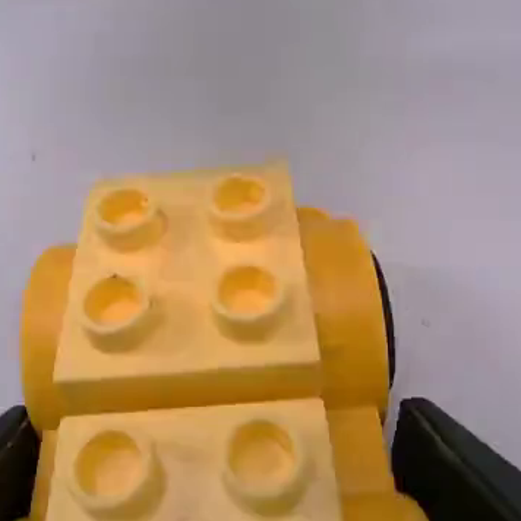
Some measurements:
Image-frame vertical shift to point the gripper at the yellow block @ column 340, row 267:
Up.
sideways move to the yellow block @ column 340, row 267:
Right: 17 millimetres.
